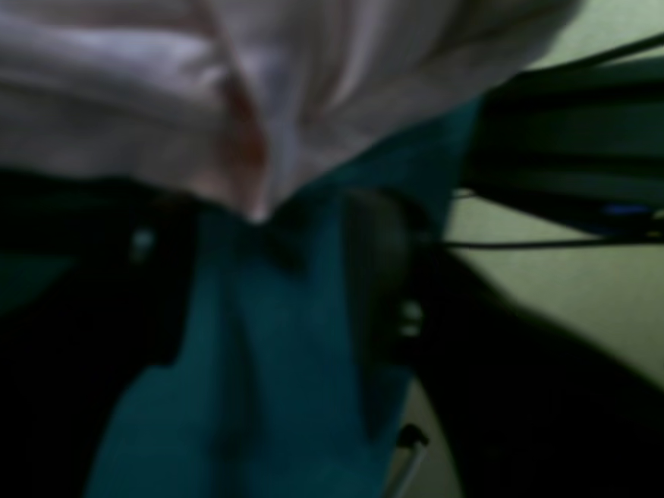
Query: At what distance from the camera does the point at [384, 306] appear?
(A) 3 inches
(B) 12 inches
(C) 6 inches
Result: A
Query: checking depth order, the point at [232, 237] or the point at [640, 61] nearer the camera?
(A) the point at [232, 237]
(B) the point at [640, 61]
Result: A
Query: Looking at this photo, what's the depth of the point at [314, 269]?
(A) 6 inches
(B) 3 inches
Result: A
